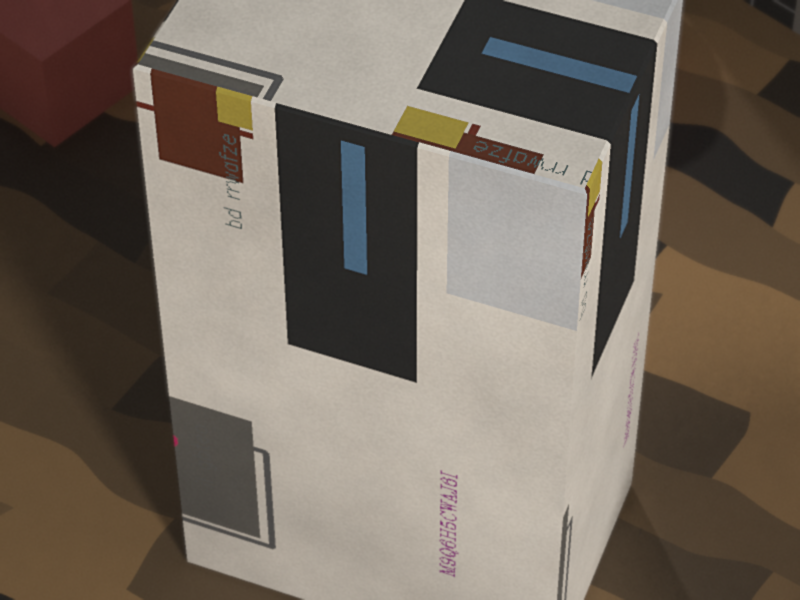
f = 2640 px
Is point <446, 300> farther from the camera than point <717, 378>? no
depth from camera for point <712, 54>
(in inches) 30.5
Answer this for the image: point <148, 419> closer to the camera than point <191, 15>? no
